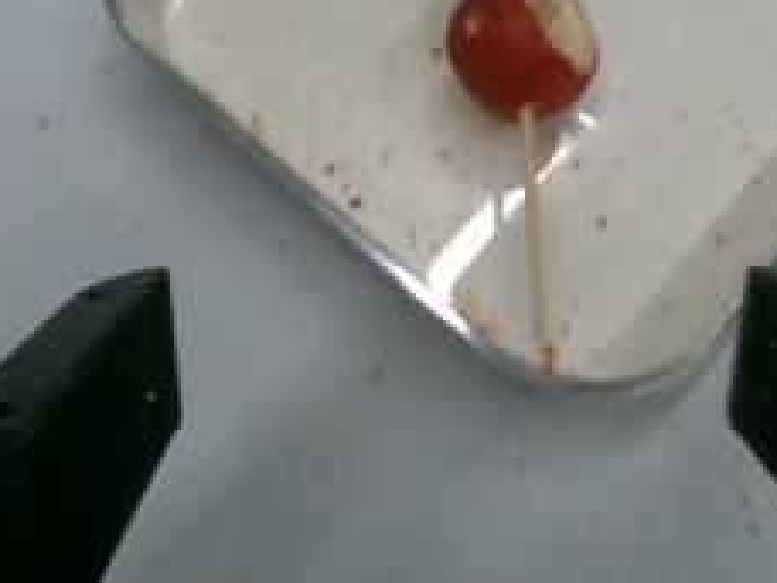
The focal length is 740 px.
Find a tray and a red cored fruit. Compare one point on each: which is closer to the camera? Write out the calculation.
Tray: at (765, 1), depth ~ 18.4 cm
Red cored fruit: at (523, 52), depth ~ 15.0 cm
Comparison: 15.0 < 18.4
Answer: red cored fruit
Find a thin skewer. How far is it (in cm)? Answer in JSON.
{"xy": [526, 114], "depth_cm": 15.5}
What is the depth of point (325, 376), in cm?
14.1
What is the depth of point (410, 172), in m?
0.158
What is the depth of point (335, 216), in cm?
13.4
